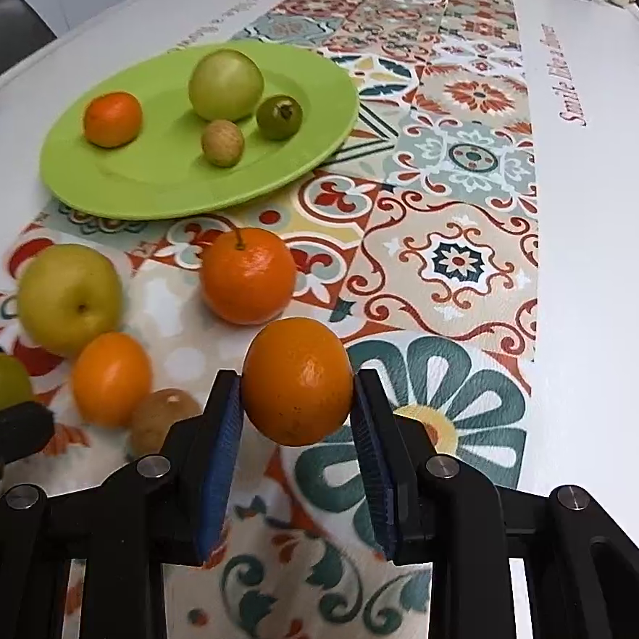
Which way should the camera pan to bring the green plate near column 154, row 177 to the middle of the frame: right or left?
left
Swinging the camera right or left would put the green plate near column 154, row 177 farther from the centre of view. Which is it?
right
